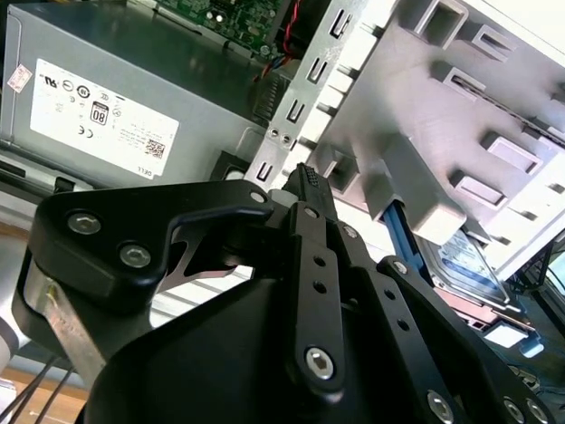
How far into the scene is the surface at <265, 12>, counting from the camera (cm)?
29.1
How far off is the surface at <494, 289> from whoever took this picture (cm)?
29.7
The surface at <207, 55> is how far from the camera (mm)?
269
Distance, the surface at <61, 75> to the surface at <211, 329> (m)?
0.183
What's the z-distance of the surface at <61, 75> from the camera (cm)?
18.7
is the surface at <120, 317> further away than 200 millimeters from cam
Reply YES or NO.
NO.
